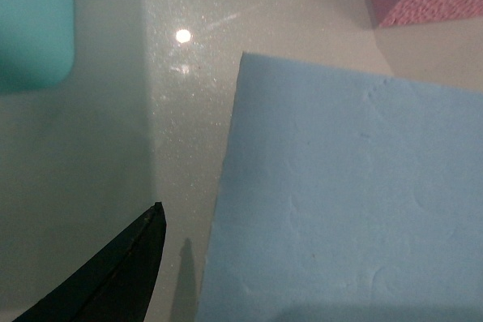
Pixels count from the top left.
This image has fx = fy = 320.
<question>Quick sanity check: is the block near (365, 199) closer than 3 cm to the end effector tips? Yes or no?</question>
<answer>no</answer>
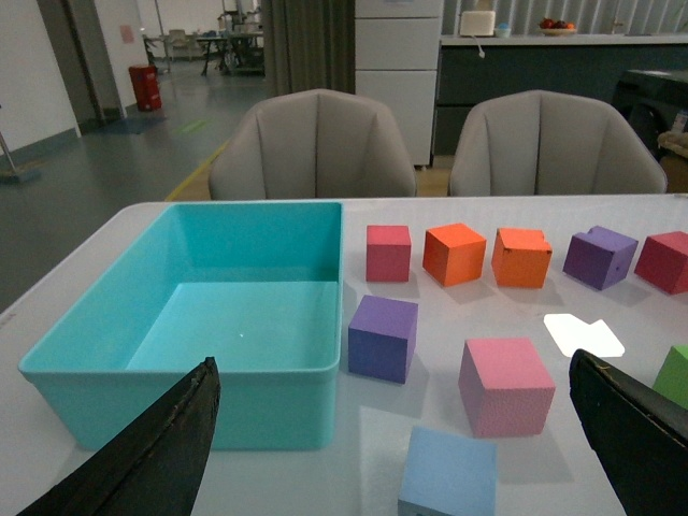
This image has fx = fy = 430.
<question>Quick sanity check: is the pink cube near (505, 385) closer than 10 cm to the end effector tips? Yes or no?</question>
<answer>no</answer>
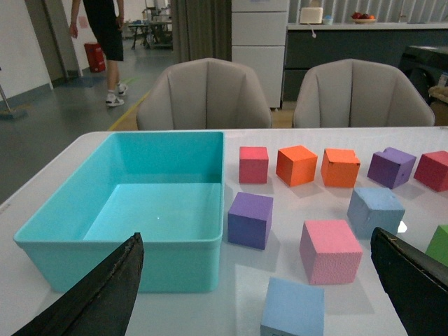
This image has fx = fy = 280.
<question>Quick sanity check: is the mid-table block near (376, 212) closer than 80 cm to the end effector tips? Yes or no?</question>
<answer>yes</answer>
